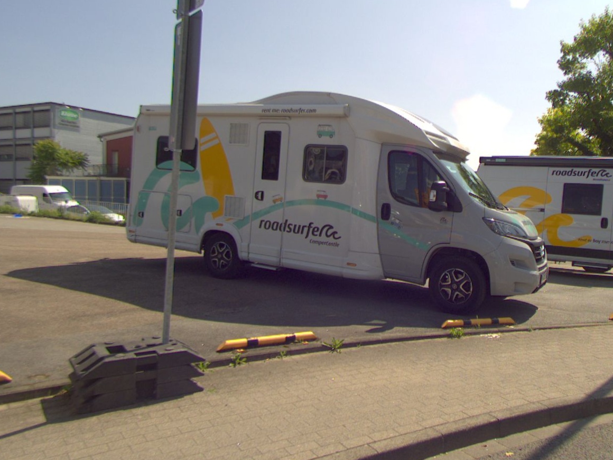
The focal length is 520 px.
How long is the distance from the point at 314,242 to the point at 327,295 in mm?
754

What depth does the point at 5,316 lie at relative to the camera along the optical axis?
5.68 m

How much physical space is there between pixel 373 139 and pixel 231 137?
7.92ft

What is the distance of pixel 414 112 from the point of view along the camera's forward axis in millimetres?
7111

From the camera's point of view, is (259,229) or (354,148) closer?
(354,148)

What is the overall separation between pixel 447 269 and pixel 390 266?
0.82 metres

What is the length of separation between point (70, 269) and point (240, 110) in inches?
141

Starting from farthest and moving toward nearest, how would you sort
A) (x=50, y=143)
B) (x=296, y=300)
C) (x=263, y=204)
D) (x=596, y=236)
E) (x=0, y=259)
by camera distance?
(x=50, y=143) > (x=596, y=236) > (x=0, y=259) > (x=263, y=204) > (x=296, y=300)

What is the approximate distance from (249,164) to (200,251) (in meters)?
1.63

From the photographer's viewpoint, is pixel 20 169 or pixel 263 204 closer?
pixel 263 204

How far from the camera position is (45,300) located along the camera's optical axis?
6.42 meters

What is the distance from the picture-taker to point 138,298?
6855 mm

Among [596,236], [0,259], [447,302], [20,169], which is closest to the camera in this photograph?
[447,302]

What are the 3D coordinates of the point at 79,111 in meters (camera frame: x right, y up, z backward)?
(-24.78, 12.54, -60.92)

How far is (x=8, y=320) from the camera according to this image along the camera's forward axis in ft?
18.1

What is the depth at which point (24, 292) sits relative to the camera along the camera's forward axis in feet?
22.6

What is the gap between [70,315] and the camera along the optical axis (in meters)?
5.81

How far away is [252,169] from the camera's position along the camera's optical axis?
8.06 meters

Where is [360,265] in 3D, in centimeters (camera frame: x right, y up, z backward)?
(74, -46, -709)

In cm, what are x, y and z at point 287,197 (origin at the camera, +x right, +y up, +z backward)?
(-26, 45, -774)

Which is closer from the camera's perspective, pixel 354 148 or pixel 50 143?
pixel 354 148

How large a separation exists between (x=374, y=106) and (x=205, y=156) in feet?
9.86

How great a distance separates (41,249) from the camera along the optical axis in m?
10.9
